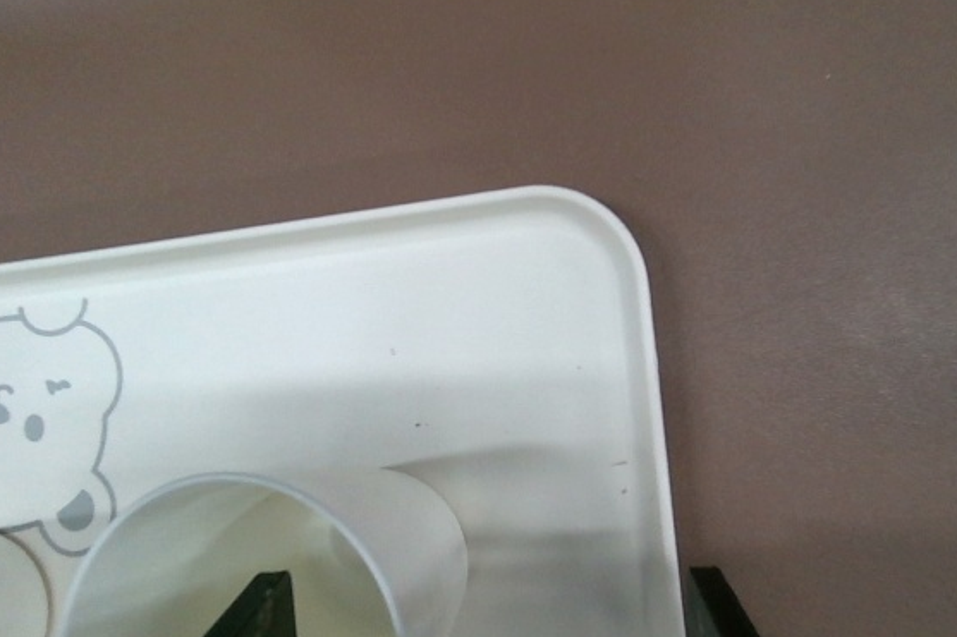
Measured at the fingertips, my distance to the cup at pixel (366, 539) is 0.04 metres.
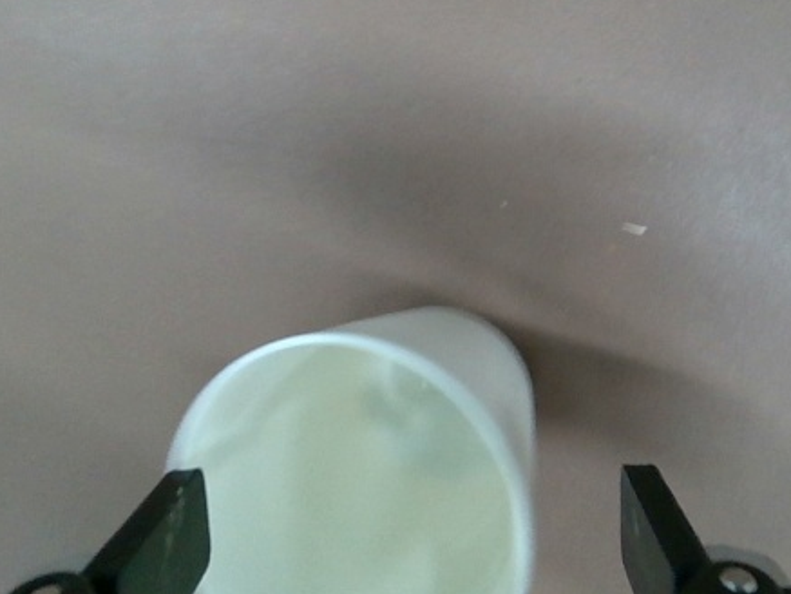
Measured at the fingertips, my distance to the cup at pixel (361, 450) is 0.05 metres.
